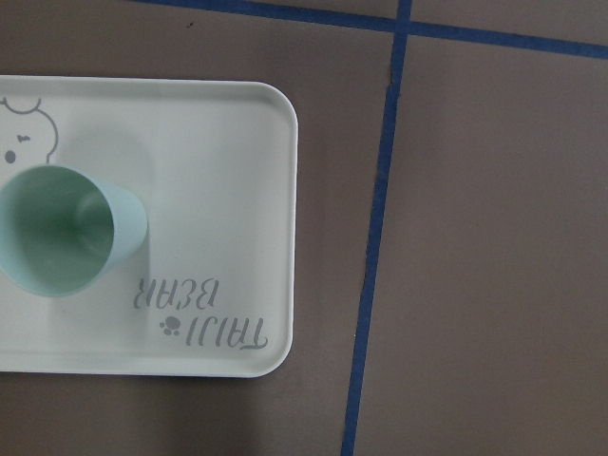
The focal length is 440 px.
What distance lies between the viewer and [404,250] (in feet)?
1.123

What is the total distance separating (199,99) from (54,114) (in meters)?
0.110

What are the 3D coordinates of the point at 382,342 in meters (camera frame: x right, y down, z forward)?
(0.061, 0.092, 0.347)

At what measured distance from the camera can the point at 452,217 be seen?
34.1cm

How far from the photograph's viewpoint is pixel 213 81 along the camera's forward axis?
0.328 metres

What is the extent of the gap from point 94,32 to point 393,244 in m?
0.277

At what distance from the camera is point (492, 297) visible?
1.136 ft

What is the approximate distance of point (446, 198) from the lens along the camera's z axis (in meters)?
0.340

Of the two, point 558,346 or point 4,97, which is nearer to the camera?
point 4,97

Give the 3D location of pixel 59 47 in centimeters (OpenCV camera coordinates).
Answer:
(-18.4, -13.4, 32.7)

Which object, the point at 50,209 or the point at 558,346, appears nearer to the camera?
the point at 50,209

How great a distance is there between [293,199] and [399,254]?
93mm

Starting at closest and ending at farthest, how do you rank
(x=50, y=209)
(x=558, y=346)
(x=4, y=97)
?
(x=50, y=209)
(x=4, y=97)
(x=558, y=346)

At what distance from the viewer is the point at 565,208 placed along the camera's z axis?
13.46 inches

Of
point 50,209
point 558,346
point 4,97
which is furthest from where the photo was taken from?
point 558,346

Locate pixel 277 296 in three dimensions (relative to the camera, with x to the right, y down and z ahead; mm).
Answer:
(-21, 55, 341)

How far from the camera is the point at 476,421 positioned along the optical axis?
353mm

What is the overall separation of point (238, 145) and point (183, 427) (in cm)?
22.7

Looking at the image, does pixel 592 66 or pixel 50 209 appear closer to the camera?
pixel 50 209

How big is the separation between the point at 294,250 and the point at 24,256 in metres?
0.179

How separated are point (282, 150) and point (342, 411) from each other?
0.694 ft

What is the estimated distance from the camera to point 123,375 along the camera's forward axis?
345mm

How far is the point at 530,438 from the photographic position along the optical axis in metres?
0.355
